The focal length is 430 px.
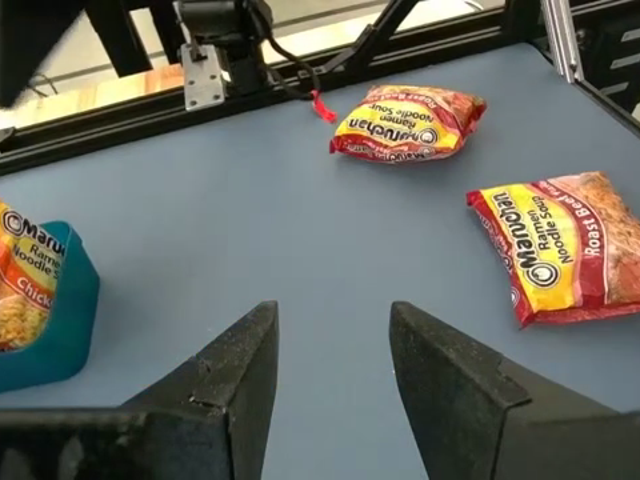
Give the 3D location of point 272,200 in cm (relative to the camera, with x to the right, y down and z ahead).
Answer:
(-4.9, -4.0, 44.2)

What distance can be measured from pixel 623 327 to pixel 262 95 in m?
0.443

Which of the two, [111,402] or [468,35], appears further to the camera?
[468,35]

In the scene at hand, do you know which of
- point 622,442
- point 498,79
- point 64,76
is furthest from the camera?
point 64,76

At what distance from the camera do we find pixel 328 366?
0.322 m

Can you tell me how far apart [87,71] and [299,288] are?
2.775 m

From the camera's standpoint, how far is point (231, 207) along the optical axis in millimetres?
442

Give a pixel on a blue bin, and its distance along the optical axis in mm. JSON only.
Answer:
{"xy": [47, 340], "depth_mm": 297}

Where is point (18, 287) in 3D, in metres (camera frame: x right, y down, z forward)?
(-0.216, 0.034, 0.295)

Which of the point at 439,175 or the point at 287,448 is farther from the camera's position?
the point at 439,175

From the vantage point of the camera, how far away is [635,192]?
0.396 m

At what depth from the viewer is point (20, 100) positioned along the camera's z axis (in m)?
0.188

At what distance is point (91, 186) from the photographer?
0.492 meters

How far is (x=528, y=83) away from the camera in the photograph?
52.0 cm

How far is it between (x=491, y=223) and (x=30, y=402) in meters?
0.400

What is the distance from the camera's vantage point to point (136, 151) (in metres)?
0.526

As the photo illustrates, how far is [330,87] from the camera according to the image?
559 millimetres

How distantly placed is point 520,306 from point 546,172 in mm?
170
